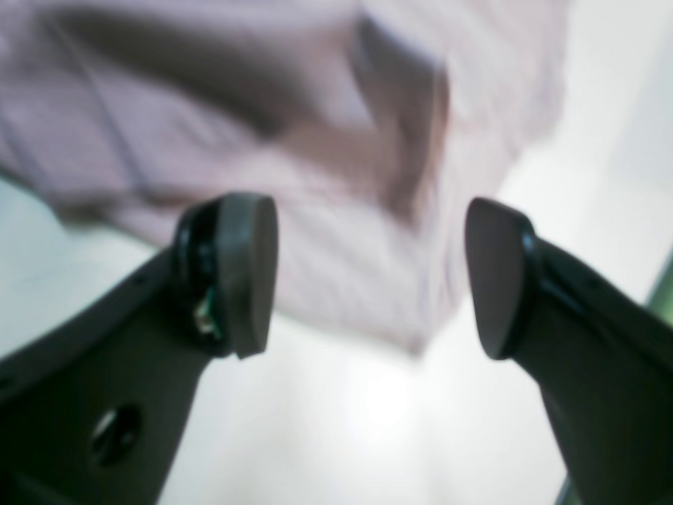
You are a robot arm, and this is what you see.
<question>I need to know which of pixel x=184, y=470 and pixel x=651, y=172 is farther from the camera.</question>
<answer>pixel x=651, y=172</answer>
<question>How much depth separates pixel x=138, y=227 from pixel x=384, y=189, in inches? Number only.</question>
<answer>1.4</answer>
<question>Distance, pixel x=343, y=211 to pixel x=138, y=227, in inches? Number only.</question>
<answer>3.8</answer>
